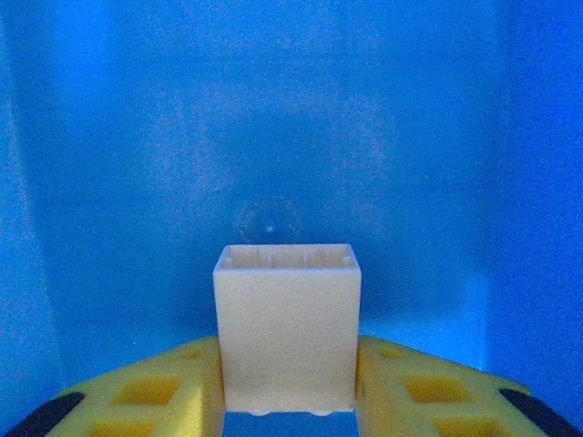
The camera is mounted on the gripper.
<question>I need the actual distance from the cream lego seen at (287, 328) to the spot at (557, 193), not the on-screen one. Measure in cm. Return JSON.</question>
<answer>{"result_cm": 6.7}</answer>
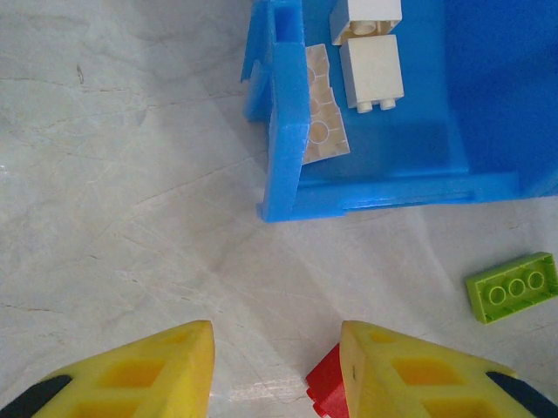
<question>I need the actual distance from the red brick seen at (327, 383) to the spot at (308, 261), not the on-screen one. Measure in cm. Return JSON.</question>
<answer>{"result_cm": 7.5}</answer>
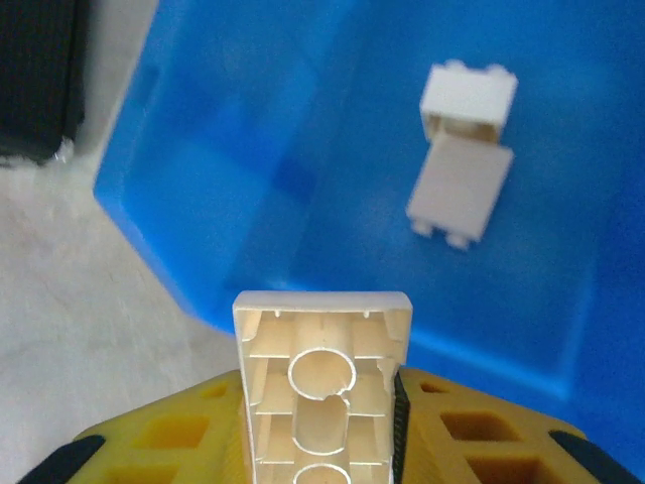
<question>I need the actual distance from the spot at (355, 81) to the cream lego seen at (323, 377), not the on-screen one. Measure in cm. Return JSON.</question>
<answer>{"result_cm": 16.8}</answer>
